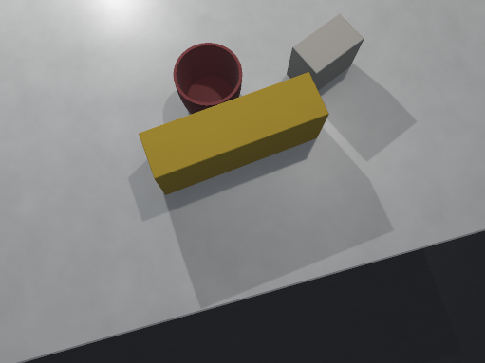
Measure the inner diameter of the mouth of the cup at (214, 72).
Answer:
8.0 cm
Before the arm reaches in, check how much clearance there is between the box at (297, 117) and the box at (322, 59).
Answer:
1.2 cm
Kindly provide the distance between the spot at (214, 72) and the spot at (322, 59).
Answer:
15.6 cm
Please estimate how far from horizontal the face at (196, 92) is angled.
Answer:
0°
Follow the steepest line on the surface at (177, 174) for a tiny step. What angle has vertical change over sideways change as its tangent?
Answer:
89°
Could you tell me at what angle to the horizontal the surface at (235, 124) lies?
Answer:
0°
